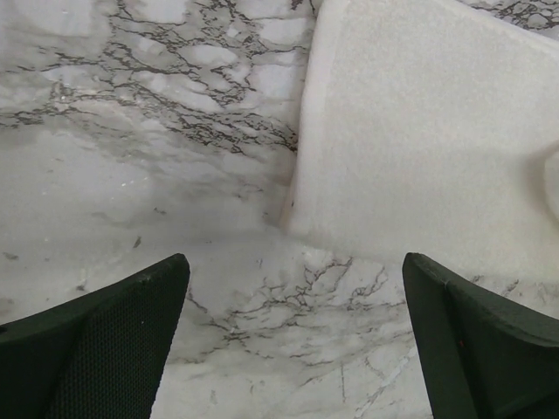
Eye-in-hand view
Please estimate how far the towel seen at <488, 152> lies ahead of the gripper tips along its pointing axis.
105 millimeters
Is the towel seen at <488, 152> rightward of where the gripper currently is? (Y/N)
Y
